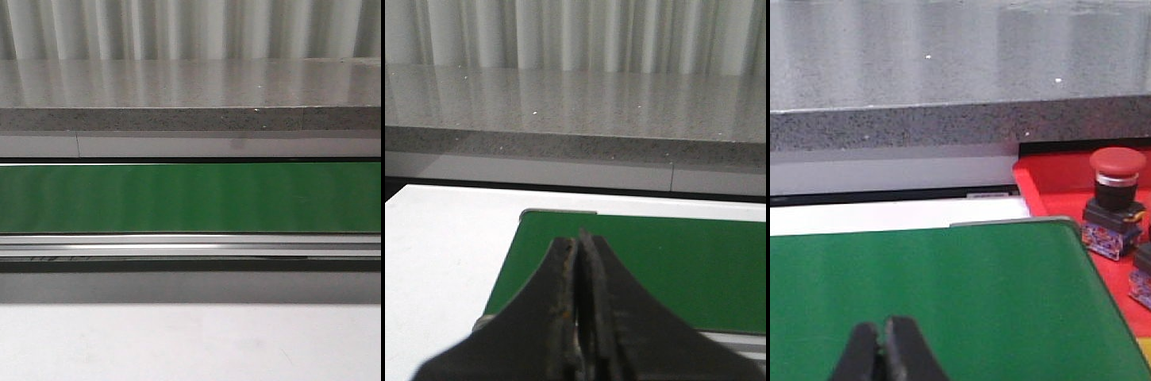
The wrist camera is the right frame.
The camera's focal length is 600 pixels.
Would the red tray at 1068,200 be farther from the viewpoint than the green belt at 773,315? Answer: yep
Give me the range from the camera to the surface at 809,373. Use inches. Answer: 10.4 in
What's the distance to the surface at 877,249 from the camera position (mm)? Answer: 358 mm
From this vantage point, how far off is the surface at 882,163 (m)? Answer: 0.560 m
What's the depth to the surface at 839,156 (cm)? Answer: 55.0 cm
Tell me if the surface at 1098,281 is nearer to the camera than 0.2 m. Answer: nope
